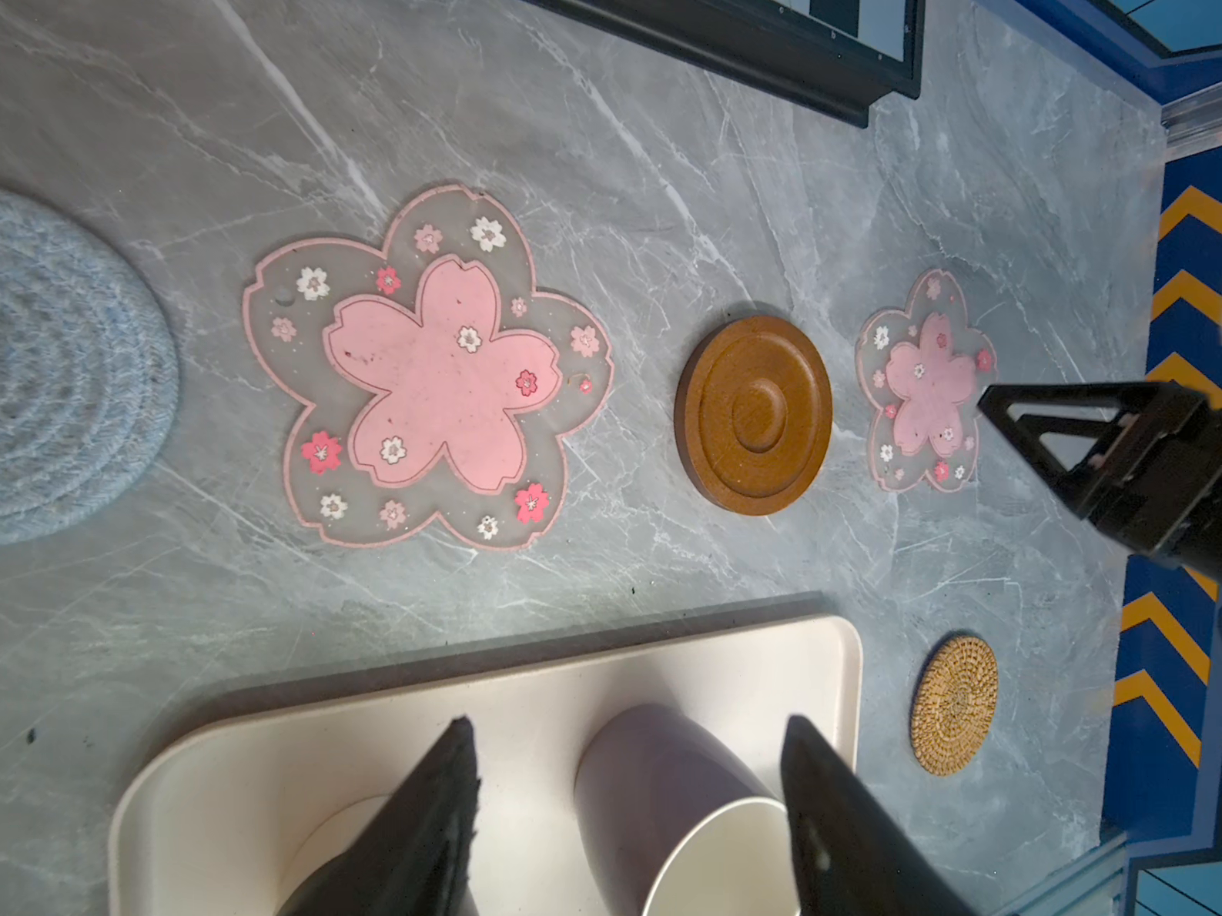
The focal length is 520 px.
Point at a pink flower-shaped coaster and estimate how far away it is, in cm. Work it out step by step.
Location: (441, 367)
Edges: (302, 411), (605, 335)
Span in pixels = sqrt((605 - 302)^2 + (411 - 335)^2) = 312 px
True span: about 13.8 cm
Distance = focal length * true span / span in pixels = 520 * 13.8 / 312 = 23.0 cm
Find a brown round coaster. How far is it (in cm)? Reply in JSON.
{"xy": [754, 399], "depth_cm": 30.6}
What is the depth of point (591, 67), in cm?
25.4
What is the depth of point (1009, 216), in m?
0.411
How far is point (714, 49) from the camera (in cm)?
27.6
